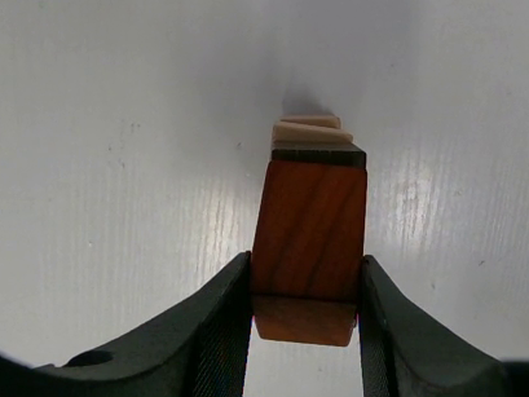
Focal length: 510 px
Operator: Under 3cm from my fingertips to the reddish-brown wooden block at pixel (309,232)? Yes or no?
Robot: yes
